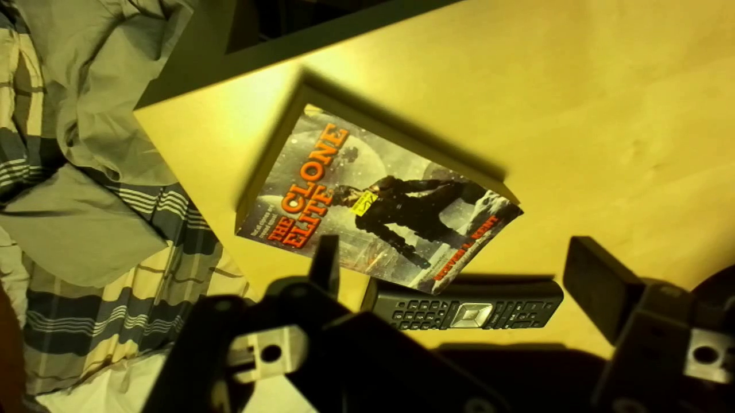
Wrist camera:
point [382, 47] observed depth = 24.8 cm
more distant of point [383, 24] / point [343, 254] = Point [343, 254]
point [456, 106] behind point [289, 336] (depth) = 16.6 cm
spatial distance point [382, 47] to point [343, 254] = 13.9 cm
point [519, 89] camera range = 28.1 cm
